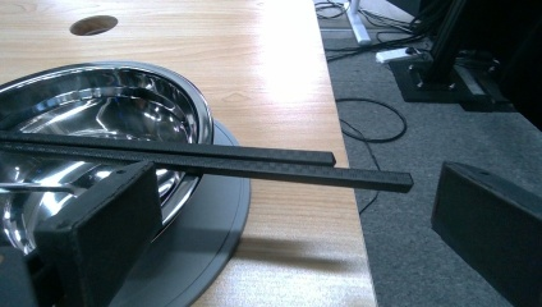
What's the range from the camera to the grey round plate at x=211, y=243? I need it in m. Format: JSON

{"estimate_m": 0.140}

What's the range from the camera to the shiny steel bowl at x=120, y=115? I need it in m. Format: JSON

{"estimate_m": 0.170}

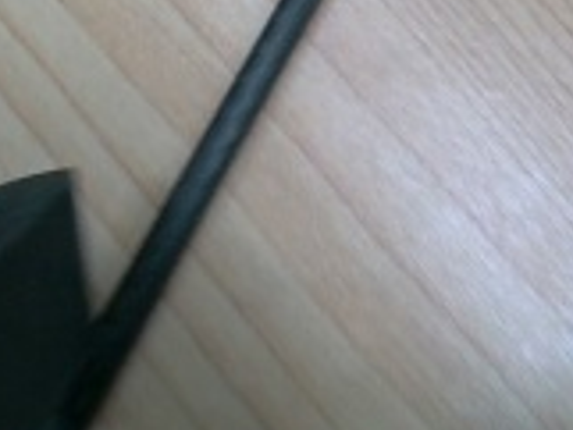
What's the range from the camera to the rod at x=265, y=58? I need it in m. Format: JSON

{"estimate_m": 0.106}

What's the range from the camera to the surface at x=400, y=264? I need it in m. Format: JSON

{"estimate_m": 0.099}

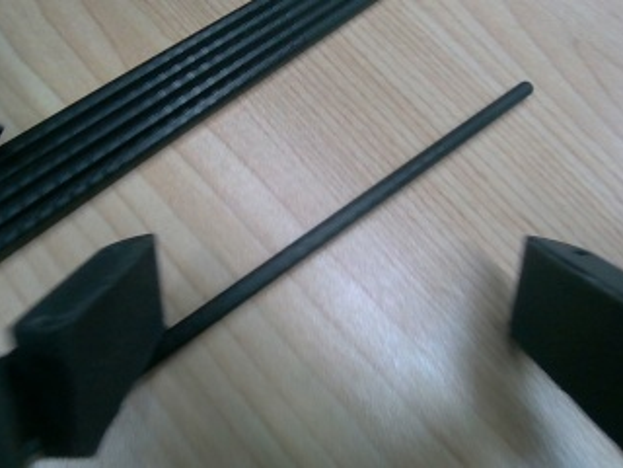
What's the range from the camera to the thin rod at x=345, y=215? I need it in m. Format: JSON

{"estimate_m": 0.109}

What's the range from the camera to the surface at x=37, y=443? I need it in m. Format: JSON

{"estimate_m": 0.059}

